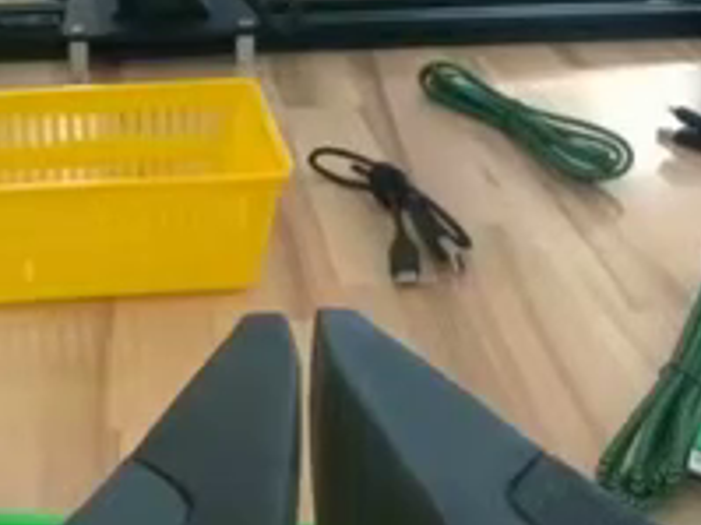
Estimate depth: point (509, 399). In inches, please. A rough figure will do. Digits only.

16

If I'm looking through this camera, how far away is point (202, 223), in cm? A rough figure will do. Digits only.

44

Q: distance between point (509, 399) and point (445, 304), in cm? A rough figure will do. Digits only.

7

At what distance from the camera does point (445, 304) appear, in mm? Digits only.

470

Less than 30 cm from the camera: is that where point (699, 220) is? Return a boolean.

False

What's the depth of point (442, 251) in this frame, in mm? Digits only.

500

